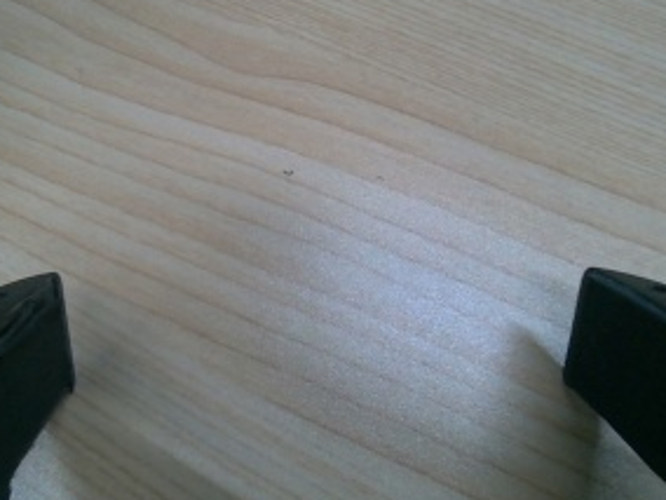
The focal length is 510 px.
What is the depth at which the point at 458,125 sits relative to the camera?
0.128 m

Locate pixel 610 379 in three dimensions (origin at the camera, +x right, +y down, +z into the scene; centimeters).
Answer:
(4.1, 1.9, 8.1)

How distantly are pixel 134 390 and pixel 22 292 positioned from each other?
32mm

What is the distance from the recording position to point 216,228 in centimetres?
10.9

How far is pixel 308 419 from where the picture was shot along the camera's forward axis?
9.4 cm

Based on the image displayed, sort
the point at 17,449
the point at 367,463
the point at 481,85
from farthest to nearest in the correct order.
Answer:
1. the point at 481,85
2. the point at 367,463
3. the point at 17,449

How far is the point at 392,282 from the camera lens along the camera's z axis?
10.8 cm

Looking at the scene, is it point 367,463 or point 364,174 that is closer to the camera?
point 367,463

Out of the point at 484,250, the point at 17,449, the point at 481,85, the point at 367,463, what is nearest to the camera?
the point at 17,449

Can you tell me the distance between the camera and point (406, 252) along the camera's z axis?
0.112 metres

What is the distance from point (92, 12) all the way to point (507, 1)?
0.383 ft

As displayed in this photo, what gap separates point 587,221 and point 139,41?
0.119 m

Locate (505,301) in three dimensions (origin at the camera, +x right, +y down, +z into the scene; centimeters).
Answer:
(3.5, 1.1, 10.9)

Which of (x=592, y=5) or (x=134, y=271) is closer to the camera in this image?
(x=134, y=271)

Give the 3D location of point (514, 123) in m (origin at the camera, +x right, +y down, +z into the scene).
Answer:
(0.044, -0.031, 0.130)

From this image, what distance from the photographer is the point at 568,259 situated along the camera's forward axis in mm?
115

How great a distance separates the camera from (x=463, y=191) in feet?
0.393

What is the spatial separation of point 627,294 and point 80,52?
13.3 cm

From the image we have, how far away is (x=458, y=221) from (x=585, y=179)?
33 millimetres

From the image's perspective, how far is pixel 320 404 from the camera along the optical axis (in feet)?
0.313

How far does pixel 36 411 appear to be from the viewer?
6.8 cm

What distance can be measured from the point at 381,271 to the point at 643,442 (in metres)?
0.052

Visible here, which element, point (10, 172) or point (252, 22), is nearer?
point (10, 172)
